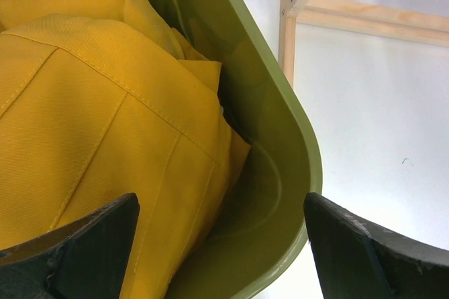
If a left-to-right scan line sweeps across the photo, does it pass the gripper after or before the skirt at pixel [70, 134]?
After
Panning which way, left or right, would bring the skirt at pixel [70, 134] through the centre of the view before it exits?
Left
